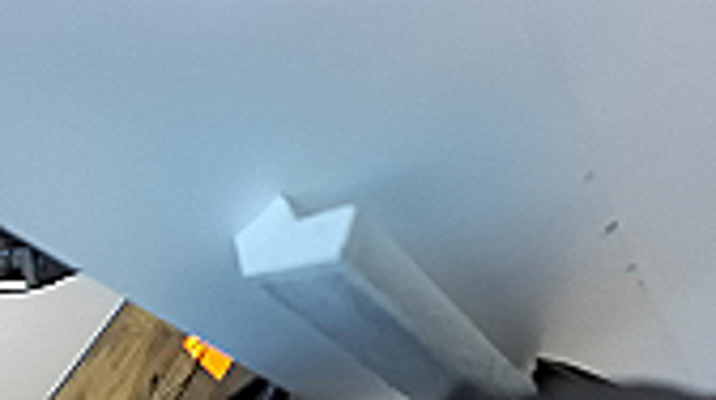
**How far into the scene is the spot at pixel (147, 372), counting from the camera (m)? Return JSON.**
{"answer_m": 2.052}

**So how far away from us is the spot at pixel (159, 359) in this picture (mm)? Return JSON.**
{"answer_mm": 2050}

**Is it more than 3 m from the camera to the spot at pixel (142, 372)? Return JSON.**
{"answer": false}

